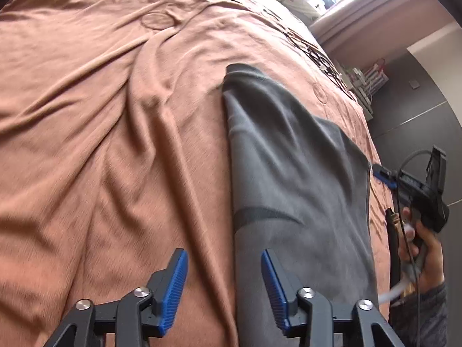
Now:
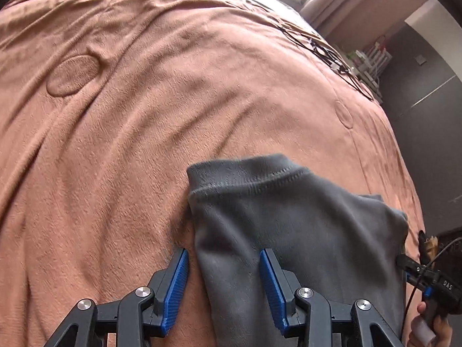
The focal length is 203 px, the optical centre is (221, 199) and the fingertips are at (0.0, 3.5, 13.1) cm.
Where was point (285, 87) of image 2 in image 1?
[277, 63]
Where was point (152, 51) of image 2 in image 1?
[204, 24]
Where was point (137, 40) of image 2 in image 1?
[196, 16]
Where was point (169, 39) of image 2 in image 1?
[213, 20]
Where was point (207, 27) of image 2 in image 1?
[235, 20]
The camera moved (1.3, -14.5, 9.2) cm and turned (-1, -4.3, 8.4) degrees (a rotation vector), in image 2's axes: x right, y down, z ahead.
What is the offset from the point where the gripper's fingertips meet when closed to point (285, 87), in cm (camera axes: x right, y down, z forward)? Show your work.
In image 1: (277, 63)
Lens distortion: too large to triangulate
Estimated depth ≈ 21.4 cm
Right of the camera ≈ 7.8 cm
Down from the camera ≈ -13.7 cm
From the fingertips = (right, down, depth) - fingertips = (7.8, -13.7, 21.4) - (0.0, 3.5, 13.1) = (7.8, -17.2, 8.3) cm
If I closed now, would that point be between the fingertips? no
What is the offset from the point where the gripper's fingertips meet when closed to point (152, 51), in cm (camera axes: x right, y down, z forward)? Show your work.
In image 1: (204, 24)
Lens distortion: too large to triangulate
Estimated depth ≈ 14.7 cm
Right of the camera ≈ -6.6 cm
Down from the camera ≈ -14.1 cm
From the fingertips = (right, down, depth) - fingertips = (-6.6, -14.1, 14.7) - (0.0, 3.5, 13.1) = (-6.6, -17.6, 1.6) cm
If I closed now, would that point be between the fingertips? no
